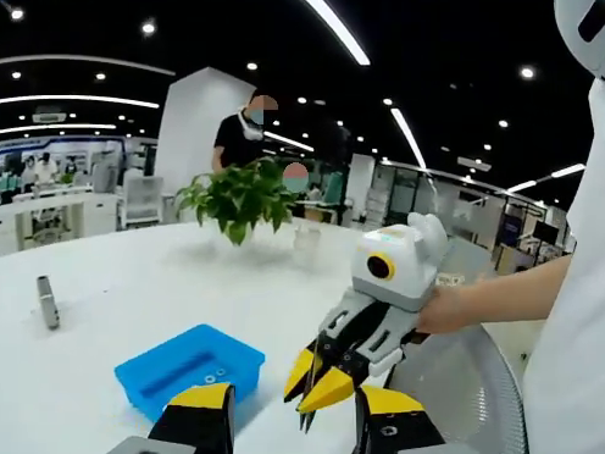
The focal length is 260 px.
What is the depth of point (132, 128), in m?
4.263
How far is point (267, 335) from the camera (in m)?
0.458
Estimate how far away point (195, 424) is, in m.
0.071
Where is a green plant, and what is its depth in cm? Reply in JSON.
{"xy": [244, 197], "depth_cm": 70.6}
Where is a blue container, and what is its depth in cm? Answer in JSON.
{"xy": [201, 358], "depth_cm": 35.5}
